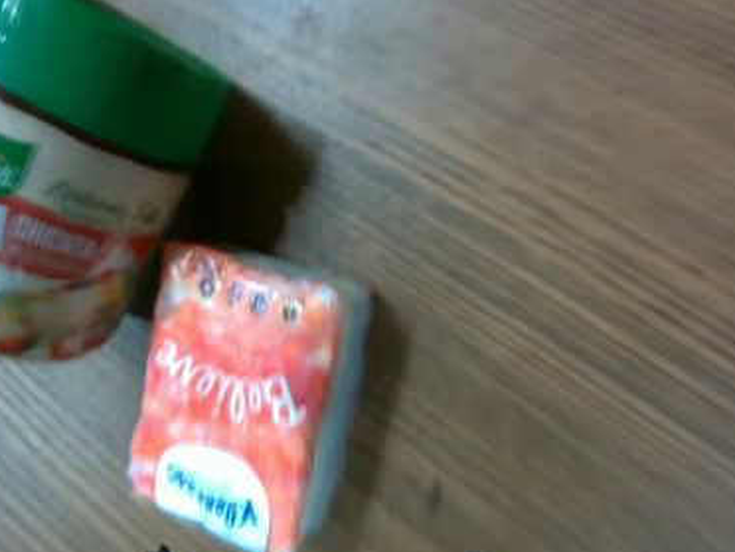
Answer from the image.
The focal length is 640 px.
Check whether the width of the orange-red snack packet is under 0.04 m.
[A] No
[B] Yes
-> A
How far is the orange-red snack packet at <253, 363> from the jar at <60, 111>?
[A] 0.019 m
[B] 0.070 m
[C] 0.036 m
-> B
Which has the larger depth value, the jar or the orange-red snack packet?
[A] the orange-red snack packet
[B] the jar
-> A
